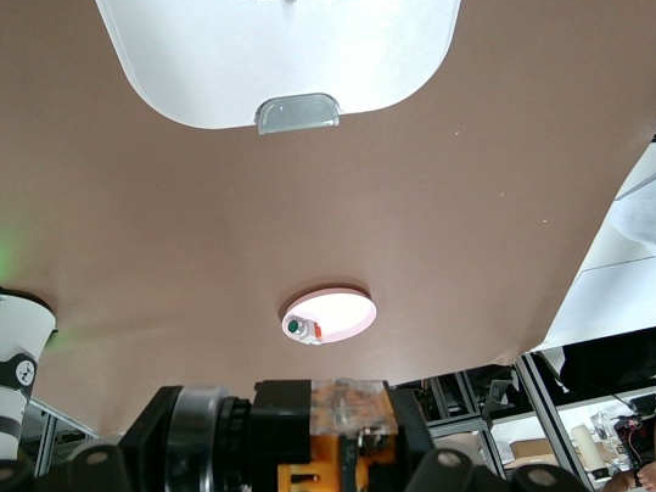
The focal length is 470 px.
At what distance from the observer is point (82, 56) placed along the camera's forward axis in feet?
1.493

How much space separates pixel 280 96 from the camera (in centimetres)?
35.4

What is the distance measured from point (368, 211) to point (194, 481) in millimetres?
614

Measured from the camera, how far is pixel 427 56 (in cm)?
34.9

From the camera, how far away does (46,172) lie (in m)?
0.556

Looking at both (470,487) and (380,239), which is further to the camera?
(380,239)

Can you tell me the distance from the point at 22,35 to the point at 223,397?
0.456 meters

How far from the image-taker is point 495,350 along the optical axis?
1.240 metres

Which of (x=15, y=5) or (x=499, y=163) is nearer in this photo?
(x=15, y=5)

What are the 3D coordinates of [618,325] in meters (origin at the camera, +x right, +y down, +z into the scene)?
(0.787, 0.216, 1.288)

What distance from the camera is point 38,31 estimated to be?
16.92 inches

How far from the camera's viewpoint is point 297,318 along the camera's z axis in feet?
3.018

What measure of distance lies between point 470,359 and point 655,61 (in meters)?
0.860

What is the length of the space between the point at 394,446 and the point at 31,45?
498mm

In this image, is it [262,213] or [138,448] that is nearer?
[138,448]

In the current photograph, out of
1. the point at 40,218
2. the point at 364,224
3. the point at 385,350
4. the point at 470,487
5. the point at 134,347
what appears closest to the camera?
the point at 470,487

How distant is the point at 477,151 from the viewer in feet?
2.149

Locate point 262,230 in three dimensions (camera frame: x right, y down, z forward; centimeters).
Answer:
(-9.9, -2.3, 70.7)

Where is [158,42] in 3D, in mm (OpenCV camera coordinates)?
(-112, -135, 307)

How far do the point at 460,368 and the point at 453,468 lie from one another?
1.269m

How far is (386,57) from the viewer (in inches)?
13.53

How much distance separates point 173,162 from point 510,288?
726 mm

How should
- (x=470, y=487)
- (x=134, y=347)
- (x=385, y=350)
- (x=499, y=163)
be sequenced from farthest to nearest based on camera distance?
(x=385, y=350) → (x=134, y=347) → (x=499, y=163) → (x=470, y=487)
